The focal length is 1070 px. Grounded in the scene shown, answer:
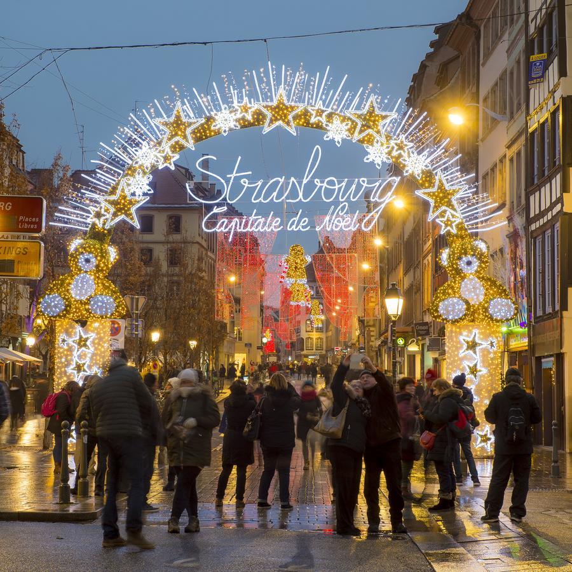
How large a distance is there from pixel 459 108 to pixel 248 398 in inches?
630

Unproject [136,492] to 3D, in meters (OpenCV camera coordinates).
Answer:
(-1.51, 2.08, 10.73)

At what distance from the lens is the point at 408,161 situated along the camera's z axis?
75.4ft

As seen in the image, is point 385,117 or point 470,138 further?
point 470,138

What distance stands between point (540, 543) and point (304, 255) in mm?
55957

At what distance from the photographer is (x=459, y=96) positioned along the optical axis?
139 ft

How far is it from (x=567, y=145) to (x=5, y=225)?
14.6 metres

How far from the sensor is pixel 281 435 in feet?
48.3

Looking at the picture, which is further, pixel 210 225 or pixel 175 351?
pixel 210 225

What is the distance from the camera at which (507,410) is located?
42.9 feet

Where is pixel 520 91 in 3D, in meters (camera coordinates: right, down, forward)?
(6.79, -5.61, 30.83)

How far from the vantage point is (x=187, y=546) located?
10641 millimetres

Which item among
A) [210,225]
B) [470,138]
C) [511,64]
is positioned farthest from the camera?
[210,225]

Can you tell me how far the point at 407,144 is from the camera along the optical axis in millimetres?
23031

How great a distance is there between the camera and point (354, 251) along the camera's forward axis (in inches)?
2778

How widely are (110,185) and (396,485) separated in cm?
1468

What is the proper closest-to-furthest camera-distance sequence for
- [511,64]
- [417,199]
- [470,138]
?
[511,64], [470,138], [417,199]

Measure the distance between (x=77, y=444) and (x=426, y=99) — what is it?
34.3m

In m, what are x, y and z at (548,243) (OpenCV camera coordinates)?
(6.76, -1.11, 27.48)

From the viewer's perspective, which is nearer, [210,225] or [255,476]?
[255,476]

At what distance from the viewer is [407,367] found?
6338 centimetres

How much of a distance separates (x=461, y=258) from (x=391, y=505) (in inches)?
462

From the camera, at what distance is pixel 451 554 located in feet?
34.1
